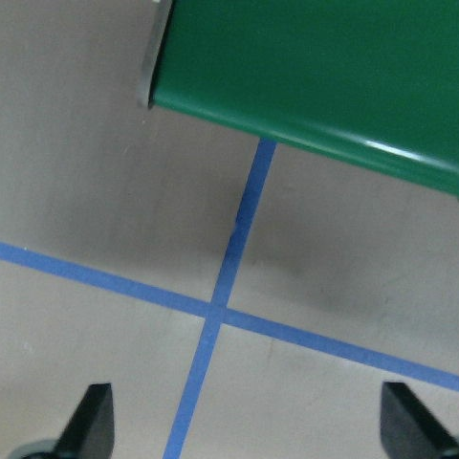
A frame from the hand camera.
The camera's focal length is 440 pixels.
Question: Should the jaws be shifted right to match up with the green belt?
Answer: Yes

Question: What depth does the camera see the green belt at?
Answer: Along the camera's viewing axis, the green belt is 18.5 cm out.

